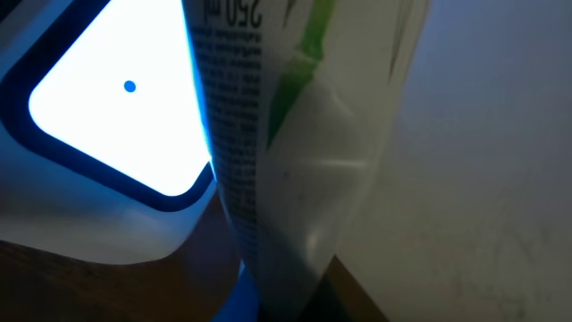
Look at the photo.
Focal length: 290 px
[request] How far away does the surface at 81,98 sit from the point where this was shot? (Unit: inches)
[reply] 3.6 inches
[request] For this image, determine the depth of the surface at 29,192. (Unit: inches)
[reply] 3.5 inches
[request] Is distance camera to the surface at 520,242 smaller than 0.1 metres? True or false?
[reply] false
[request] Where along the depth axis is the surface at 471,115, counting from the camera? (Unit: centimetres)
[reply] 17.5 centimetres
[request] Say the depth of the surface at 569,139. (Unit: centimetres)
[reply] 16.6 centimetres
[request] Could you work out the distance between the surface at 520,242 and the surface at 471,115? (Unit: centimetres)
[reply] 15.0 centimetres
